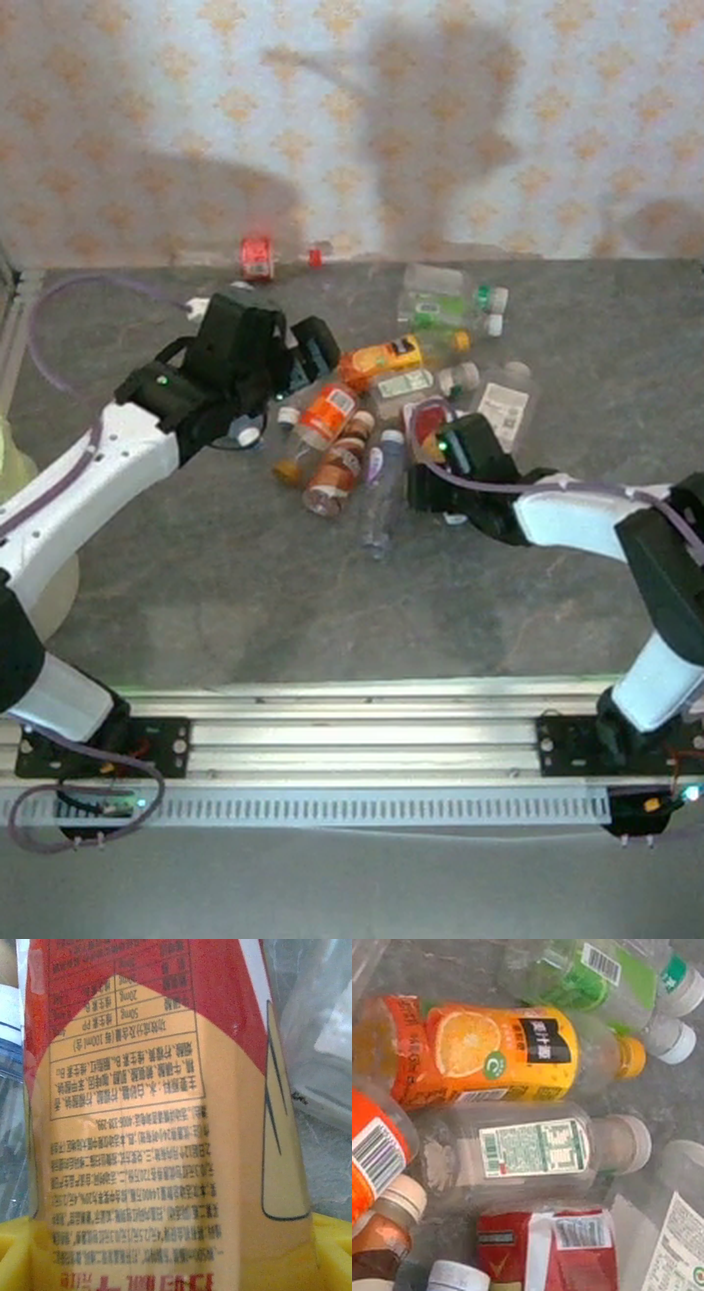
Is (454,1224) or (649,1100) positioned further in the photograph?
(649,1100)

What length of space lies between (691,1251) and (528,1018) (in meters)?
0.189

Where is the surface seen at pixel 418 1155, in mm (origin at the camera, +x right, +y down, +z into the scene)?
(-61, 23, 326)

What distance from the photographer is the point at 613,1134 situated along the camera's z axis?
0.392m

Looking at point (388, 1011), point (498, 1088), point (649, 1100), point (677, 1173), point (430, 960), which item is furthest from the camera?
point (649, 1100)

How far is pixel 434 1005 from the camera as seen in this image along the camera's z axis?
12.19 inches

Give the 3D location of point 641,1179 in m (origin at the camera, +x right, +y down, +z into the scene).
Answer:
(0.085, 0.049, 0.466)

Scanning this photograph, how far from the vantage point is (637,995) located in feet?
1.374

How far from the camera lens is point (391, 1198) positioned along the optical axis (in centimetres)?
30.0

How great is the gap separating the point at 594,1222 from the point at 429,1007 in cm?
14.7

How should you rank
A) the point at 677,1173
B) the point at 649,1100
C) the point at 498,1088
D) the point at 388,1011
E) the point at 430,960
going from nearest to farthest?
the point at 388,1011 → the point at 498,1088 → the point at 430,960 → the point at 677,1173 → the point at 649,1100

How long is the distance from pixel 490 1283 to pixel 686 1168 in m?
0.168

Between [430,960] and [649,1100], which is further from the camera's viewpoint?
[649,1100]

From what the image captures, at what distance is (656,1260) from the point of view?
0.383 meters

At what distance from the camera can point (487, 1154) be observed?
1.023 feet

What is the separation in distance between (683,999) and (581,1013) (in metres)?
0.137

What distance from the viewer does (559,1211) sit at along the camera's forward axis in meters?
0.326

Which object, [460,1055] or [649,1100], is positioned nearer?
[460,1055]

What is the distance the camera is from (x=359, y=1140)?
263mm

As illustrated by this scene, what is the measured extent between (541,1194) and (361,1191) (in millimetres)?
109

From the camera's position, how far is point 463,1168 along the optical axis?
0.303m

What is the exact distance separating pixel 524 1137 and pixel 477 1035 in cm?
6.2

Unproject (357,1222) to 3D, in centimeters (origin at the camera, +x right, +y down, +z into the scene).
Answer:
(-8.5, 5.4, 28.5)
